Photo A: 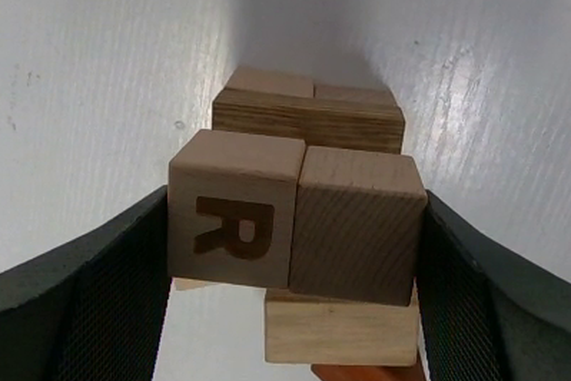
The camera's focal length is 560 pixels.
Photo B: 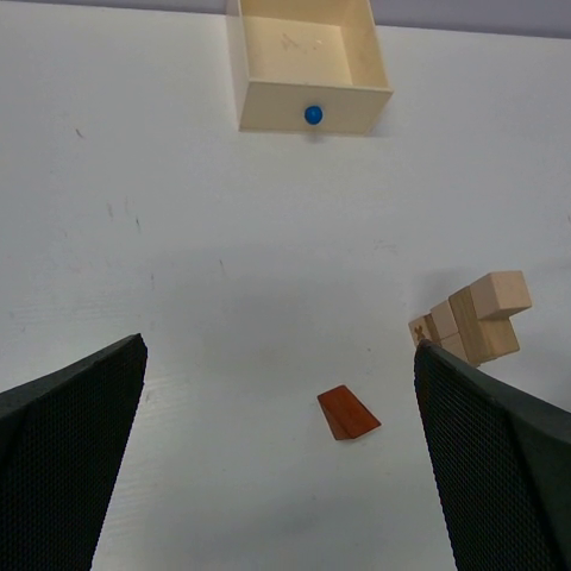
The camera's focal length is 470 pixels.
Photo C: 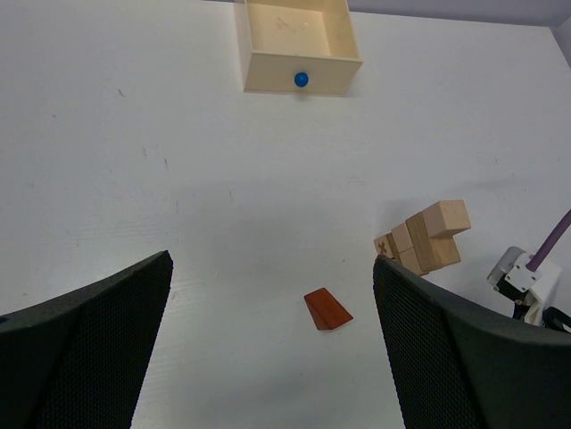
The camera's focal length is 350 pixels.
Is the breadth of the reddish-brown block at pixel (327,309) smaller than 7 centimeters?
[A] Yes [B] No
A
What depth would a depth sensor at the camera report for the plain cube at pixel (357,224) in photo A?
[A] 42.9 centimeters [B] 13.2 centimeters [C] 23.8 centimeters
B
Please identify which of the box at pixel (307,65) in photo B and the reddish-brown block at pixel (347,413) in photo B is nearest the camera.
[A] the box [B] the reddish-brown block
B
